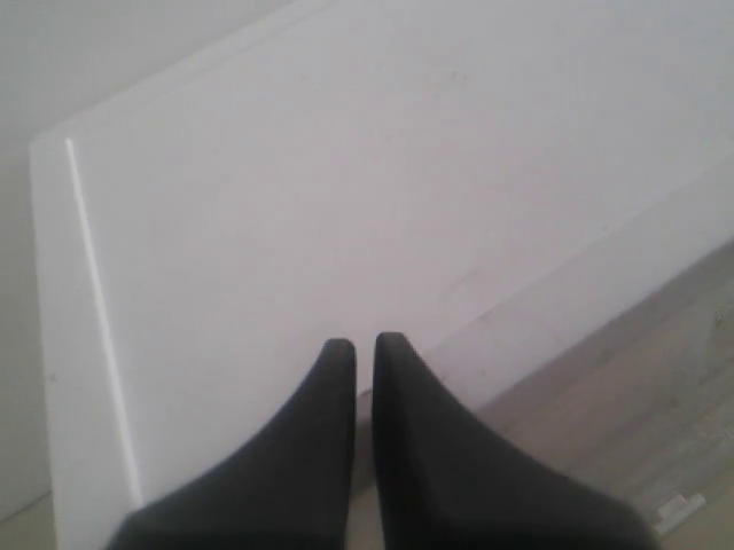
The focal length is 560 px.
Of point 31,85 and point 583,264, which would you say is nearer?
point 583,264

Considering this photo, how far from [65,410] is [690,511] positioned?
268 millimetres

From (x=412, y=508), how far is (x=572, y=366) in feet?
0.274

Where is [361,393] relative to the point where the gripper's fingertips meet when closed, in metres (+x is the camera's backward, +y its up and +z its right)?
(-0.019, -0.004, -0.002)

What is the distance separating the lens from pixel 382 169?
200 mm

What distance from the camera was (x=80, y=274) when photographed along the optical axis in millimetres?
200

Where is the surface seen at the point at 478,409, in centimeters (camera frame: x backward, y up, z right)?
(-12.6, -3.6, 2.5)

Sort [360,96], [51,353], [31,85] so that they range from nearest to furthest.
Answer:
[51,353]
[360,96]
[31,85]

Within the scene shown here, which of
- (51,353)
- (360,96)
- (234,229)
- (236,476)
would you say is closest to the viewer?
(236,476)

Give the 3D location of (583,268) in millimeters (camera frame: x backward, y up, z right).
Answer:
(-143, -5, 55)

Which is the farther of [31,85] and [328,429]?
[31,85]

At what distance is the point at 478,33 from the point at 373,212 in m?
0.108

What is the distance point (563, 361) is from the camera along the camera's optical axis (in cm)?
12.9

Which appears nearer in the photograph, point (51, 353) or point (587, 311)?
point (587, 311)

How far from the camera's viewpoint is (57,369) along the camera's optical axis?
0.170 metres

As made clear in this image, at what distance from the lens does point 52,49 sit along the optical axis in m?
0.269

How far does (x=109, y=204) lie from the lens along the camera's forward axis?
0.756ft

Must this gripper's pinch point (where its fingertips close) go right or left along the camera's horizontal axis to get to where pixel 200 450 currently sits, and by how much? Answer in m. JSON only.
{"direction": "left", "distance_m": 0.043}

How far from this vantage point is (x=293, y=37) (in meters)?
0.291

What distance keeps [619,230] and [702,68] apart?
0.078m

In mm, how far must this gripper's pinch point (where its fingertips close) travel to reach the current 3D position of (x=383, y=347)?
17

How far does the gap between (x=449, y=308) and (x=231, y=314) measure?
0.218ft

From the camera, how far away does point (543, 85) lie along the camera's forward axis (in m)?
0.205

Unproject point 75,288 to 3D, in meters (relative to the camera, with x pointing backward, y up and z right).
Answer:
(-0.196, -0.013, -0.100)

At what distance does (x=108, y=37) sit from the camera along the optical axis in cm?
27.8

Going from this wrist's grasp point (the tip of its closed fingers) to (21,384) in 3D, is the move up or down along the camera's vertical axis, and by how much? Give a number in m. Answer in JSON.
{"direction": "down", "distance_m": 0.052}
